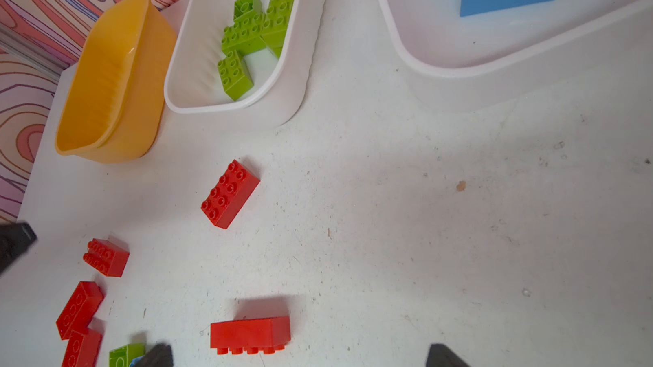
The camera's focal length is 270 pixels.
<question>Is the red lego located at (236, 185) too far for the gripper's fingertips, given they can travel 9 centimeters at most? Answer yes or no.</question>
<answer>Yes.</answer>
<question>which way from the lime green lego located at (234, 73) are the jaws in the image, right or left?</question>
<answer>right</answer>
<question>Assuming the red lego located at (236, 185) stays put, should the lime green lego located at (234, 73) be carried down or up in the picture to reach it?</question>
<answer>down</answer>
